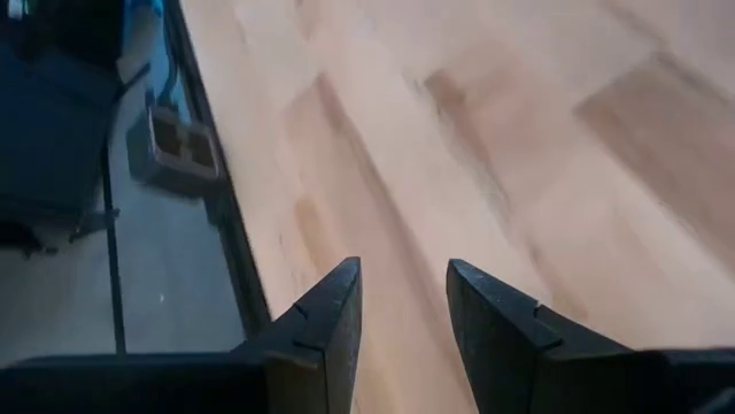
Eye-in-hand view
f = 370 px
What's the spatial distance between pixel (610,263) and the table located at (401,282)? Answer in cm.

approx. 8.7 cm

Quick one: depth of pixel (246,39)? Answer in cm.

approx. 29.9 cm

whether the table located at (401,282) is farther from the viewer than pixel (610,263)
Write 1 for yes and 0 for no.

1

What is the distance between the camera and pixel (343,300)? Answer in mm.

approx. 76 mm

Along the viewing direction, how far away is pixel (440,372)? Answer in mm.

approx. 161 mm

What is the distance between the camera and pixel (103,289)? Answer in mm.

approx. 1737 mm

